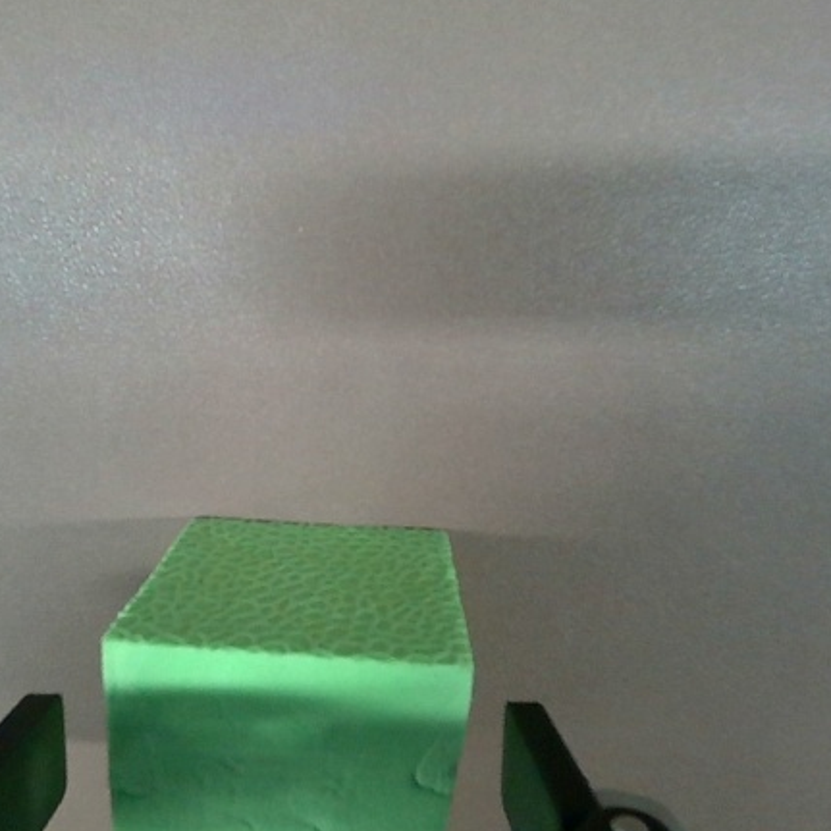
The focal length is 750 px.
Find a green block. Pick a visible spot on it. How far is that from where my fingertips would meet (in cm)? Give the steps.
Where the fingertips would meet: at (285, 740), depth ≈ 16.4 cm
Green block: at (290, 660), depth ≈ 12.2 cm
Forward = object depth - fingertip depth = 12.2 - 16.4 = -4.2 cm
Right of the fingertips ≈ 0.4 cm
Down from the fingertips ≈ -2.9 cm
Straight-line distance = sqrt(forward^2 + right^2 + down^2) = sqrt((-4.2)^2 + 0.4^2 + (-2.9)^2) = 5.1 cm
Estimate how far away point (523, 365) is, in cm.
16.7
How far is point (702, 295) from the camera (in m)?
0.161
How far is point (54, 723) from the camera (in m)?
0.146
